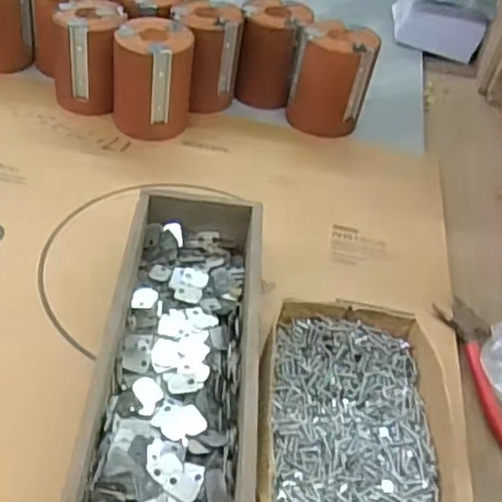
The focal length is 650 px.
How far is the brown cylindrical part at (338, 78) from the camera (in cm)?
69.3
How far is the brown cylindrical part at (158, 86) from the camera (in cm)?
67.5
